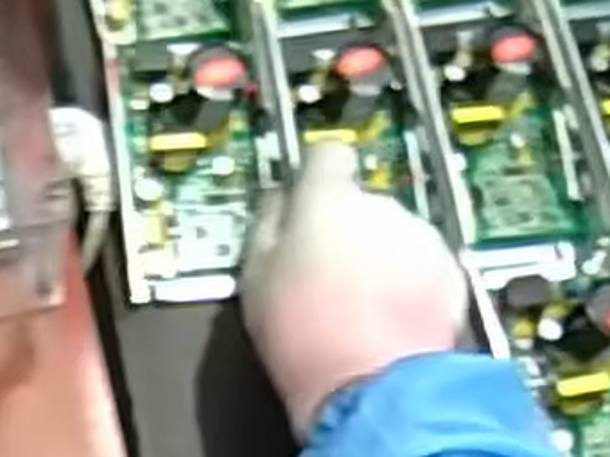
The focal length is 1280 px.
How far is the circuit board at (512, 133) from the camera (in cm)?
62.0
